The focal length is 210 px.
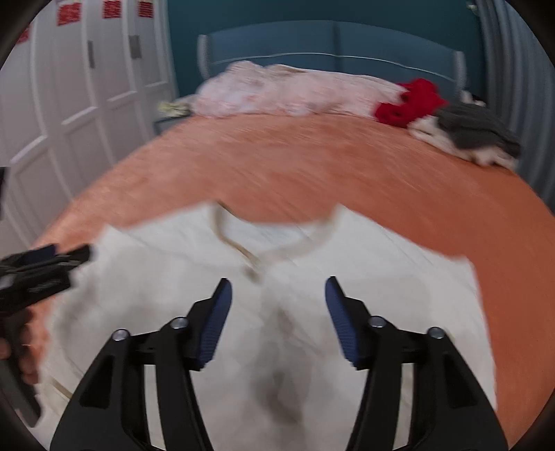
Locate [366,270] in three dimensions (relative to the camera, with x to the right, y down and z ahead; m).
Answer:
(0.093, 0.047, 0.208)

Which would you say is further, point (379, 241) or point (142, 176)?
point (142, 176)

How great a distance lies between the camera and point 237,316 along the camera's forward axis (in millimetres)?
191

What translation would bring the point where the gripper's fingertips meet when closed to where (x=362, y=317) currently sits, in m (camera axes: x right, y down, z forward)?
(0.035, 0.002, -0.051)

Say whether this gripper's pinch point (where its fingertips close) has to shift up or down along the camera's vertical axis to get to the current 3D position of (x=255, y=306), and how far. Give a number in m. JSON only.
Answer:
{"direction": "down", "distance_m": 0.043}

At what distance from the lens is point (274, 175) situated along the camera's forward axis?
1.431 feet

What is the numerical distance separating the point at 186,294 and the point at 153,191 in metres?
0.334

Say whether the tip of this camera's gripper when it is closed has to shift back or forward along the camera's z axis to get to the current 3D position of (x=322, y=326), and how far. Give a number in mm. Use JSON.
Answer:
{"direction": "forward", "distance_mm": 43}

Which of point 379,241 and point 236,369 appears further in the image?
point 379,241

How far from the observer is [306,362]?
0.489 feet

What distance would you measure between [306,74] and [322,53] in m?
0.330

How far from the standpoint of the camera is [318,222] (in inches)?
12.21

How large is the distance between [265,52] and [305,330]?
5.039 ft

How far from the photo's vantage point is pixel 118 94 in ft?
3.169

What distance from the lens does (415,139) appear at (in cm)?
63.4

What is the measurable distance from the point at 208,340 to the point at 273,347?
0.112 meters

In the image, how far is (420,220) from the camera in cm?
30.2

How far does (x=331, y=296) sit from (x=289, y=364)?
92 mm

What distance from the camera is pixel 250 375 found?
144 millimetres

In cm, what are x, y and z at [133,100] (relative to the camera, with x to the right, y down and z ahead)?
(-107.2, -93.5, 112.1)

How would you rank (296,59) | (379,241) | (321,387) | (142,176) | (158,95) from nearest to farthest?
(321,387) < (379,241) < (142,176) < (296,59) < (158,95)

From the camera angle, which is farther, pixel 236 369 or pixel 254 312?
pixel 254 312

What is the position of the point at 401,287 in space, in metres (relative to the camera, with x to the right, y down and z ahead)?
(0.124, 0.062, 0.183)

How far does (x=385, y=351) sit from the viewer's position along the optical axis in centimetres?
5.7

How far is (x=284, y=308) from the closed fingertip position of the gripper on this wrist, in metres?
0.077

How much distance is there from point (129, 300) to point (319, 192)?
343 millimetres

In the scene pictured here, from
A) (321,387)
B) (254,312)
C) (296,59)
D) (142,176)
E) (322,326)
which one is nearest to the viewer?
(321,387)
